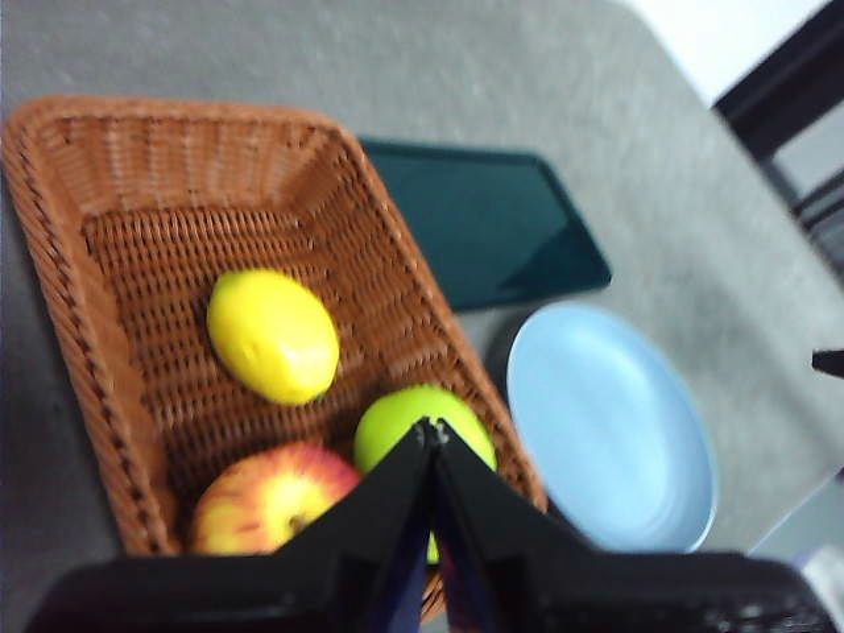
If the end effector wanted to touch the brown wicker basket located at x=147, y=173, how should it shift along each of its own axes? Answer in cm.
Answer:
16.1 to the left, then 2.9 up, then 23.3 forward
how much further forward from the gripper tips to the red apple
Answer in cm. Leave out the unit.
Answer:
8.2
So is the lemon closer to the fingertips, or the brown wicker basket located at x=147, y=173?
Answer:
lemon
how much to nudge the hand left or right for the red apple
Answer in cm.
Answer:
6.3 to the left
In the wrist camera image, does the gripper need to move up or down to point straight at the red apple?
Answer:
down
